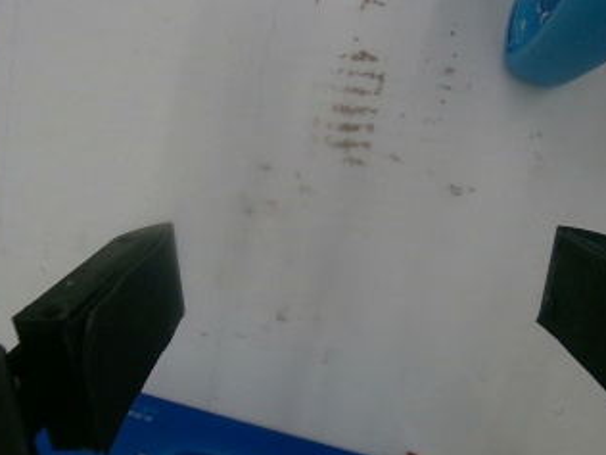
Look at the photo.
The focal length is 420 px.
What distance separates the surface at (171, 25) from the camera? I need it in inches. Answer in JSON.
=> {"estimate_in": 11.0}
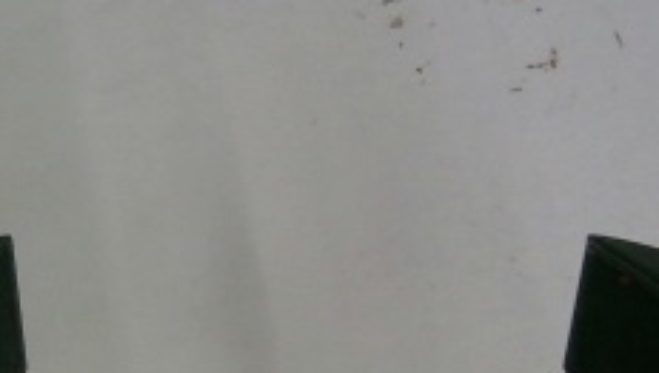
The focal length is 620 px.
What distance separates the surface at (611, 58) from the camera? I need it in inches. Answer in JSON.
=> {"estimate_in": 11.3}
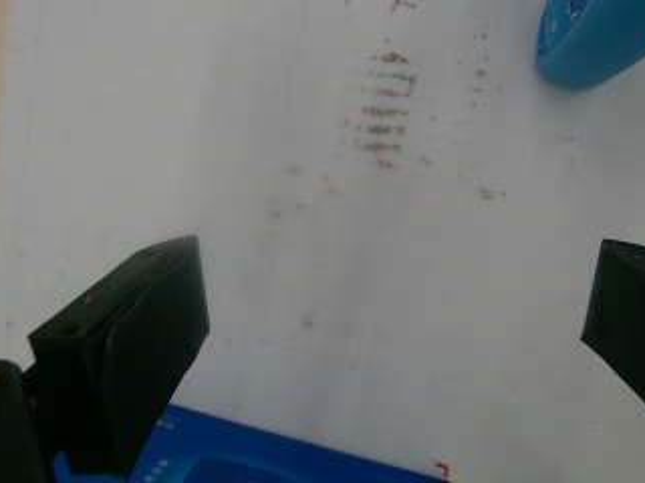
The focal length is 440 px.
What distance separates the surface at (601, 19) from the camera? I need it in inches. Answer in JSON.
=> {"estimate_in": 6.9}
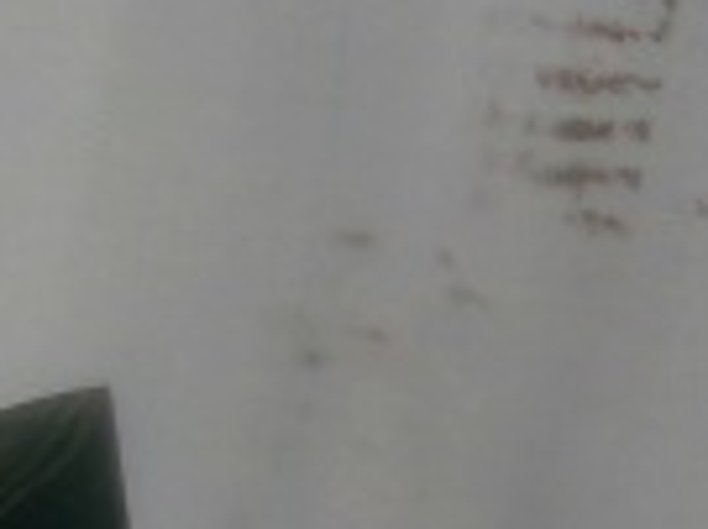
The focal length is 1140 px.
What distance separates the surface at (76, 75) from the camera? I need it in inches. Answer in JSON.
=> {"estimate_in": 12.0}
